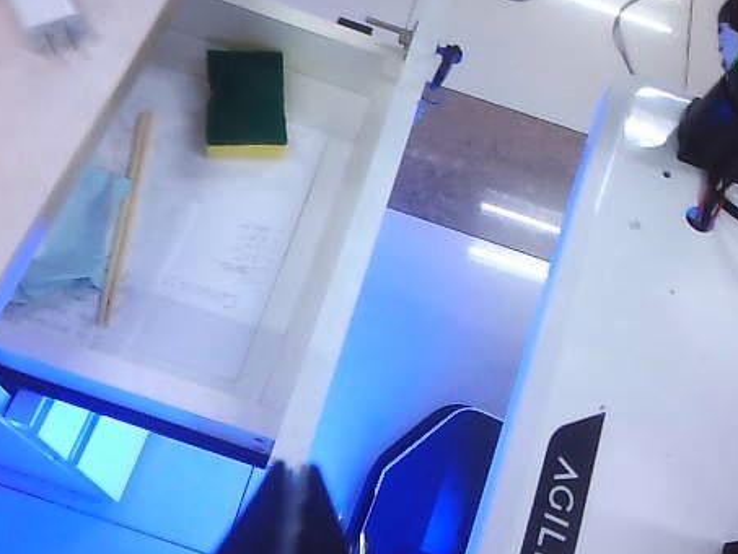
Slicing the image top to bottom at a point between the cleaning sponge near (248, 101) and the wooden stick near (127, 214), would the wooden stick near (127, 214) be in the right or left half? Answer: Left
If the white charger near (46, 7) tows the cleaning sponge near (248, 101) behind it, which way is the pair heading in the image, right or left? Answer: Left
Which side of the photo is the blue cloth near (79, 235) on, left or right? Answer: Left
